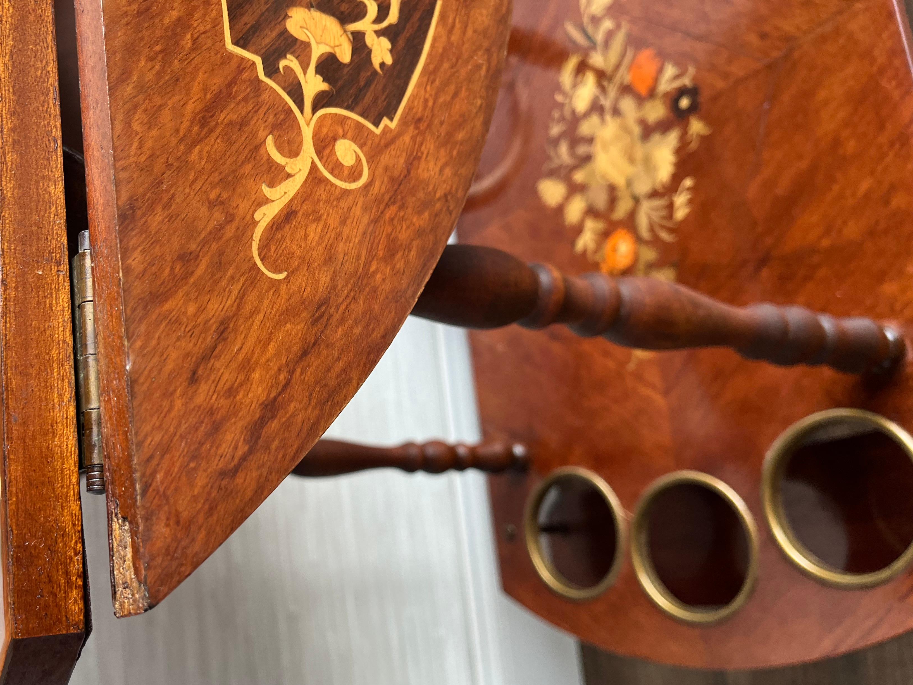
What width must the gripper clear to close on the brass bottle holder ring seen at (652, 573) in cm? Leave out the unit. 8.1
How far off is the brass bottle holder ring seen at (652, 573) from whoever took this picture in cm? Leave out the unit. 70.9
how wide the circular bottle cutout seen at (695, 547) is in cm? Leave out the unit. 8.6
